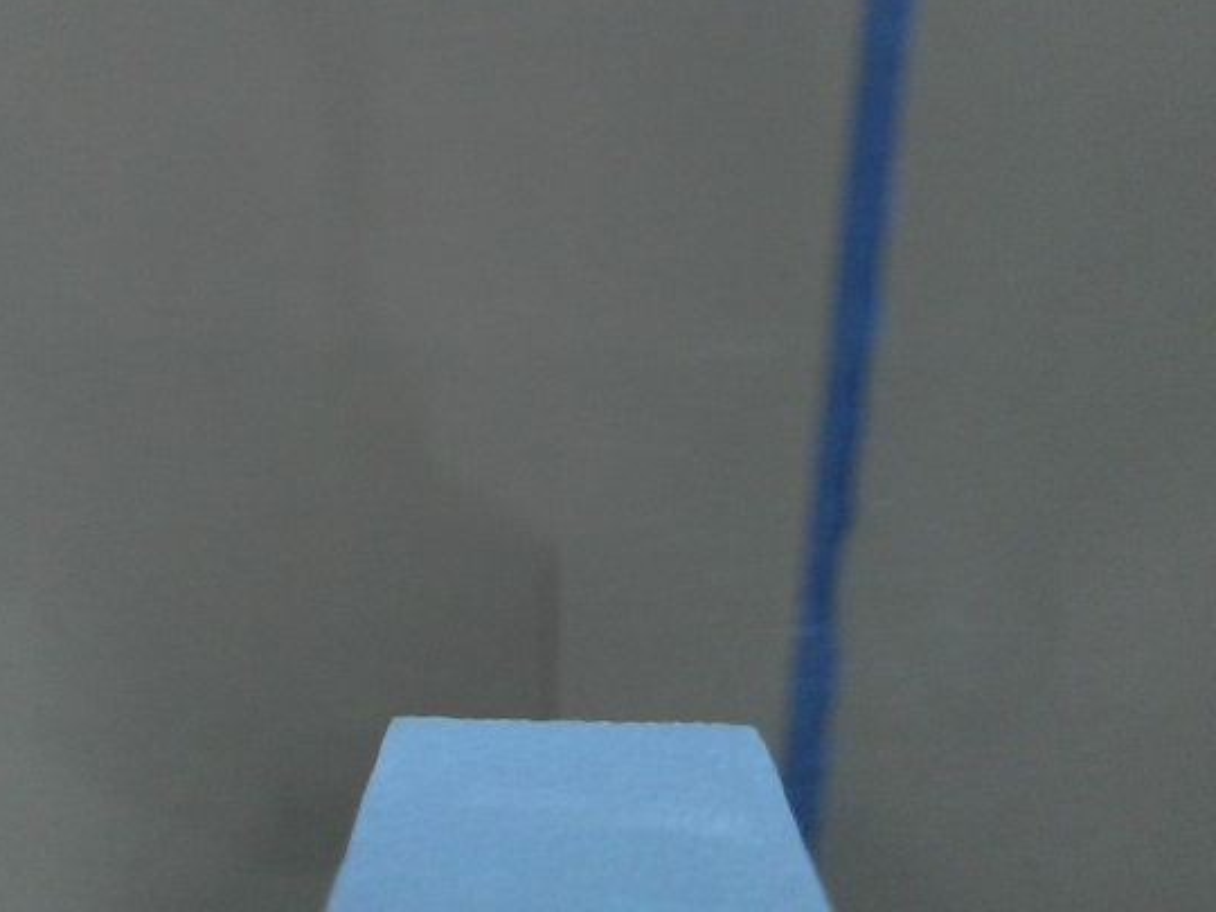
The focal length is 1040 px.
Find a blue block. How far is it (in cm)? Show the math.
Position in the image: (487, 816)
Endpoints: (361, 815), (789, 815)
Size in pixels = 789 − 361 = 428 px
Actual size ≈ 5.3 cm
Distance = focal length × actual size / size in pixels = 1040 × 5.3 / 428 = 12.9 cm
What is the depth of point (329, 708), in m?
0.200
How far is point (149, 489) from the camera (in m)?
0.194
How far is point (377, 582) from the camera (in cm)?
19.7
